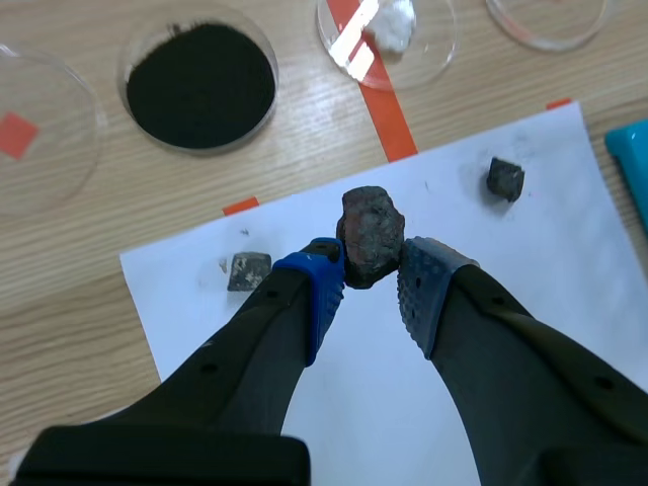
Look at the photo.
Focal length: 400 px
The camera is 22.6 cm above the table.
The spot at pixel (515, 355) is 14.4 cm above the table.
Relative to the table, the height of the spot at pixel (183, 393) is 14.7 cm.
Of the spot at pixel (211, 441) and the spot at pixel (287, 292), the spot at pixel (287, 292) is lower.
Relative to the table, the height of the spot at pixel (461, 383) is 11.9 cm.
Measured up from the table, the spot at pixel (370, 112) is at 0.0 cm.
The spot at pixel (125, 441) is 16.4 cm above the table.
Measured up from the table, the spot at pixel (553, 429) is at 15.7 cm.
